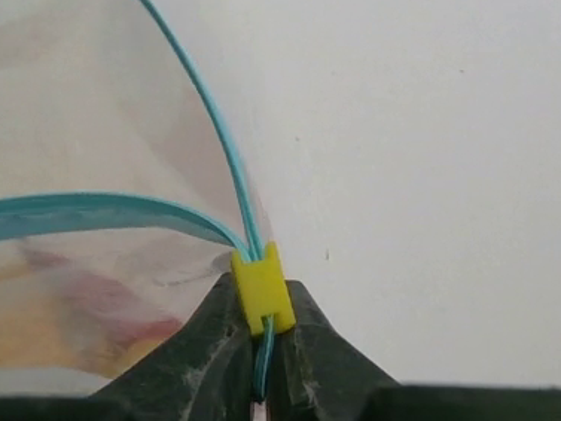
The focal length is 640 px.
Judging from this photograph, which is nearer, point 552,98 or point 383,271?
point 383,271

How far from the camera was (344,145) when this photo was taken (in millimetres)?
493

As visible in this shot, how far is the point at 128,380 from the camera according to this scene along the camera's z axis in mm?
85

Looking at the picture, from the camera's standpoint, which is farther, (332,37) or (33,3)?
(332,37)

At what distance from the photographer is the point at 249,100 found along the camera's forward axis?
0.478m

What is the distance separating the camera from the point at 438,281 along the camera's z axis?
481 millimetres

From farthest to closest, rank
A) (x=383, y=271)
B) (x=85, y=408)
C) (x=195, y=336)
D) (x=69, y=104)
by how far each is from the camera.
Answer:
(x=383, y=271) > (x=69, y=104) > (x=195, y=336) > (x=85, y=408)

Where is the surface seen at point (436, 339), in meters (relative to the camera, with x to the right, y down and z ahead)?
(0.113, 0.093, 0.465)

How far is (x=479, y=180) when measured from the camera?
525mm

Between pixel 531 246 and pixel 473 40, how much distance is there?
0.626ft

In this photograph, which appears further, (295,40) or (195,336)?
(295,40)

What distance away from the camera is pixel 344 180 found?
48.2cm

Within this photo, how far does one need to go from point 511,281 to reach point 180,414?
1.556ft

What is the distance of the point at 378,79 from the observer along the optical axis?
0.524 metres

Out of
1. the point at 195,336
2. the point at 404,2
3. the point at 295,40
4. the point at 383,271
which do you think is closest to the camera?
the point at 195,336

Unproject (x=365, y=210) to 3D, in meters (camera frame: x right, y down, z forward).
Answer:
(0.063, 0.000, 0.480)

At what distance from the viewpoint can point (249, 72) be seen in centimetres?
48.6

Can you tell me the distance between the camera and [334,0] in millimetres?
537

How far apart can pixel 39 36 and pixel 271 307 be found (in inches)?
13.19

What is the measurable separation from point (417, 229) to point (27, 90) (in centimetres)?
29.1

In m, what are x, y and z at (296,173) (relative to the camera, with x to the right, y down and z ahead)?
(0.012, -0.027, 0.470)

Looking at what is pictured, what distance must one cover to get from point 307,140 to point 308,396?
41.2 cm

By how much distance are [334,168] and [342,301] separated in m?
0.100
